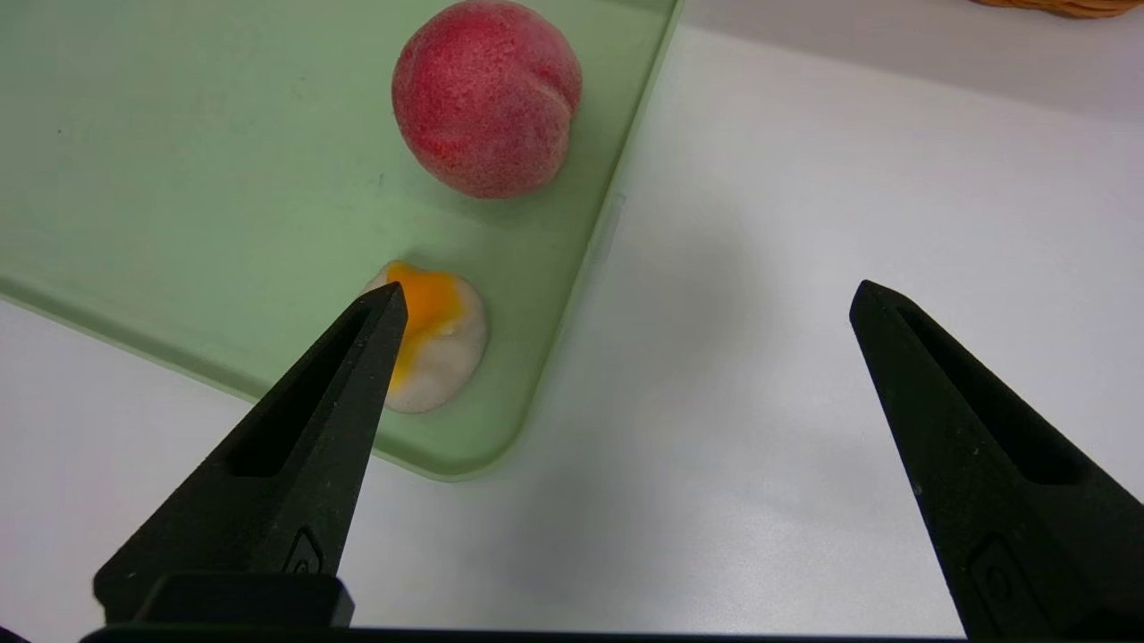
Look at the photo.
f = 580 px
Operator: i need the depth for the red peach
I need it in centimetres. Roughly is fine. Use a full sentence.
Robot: From the viewpoint of this photo, the red peach is 19 centimetres away.
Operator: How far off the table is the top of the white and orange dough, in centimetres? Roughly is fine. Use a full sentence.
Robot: Measured up from the table, the highest point of the white and orange dough is at 4 centimetres.
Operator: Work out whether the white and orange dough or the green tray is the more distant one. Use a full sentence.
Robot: Between the white and orange dough and the green tray, the greater distance from the camera belongs to the green tray.
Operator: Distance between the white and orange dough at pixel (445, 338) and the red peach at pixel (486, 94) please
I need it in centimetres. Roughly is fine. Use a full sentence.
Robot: The distance of the white and orange dough at pixel (445, 338) from the red peach at pixel (486, 94) is about 9 centimetres.
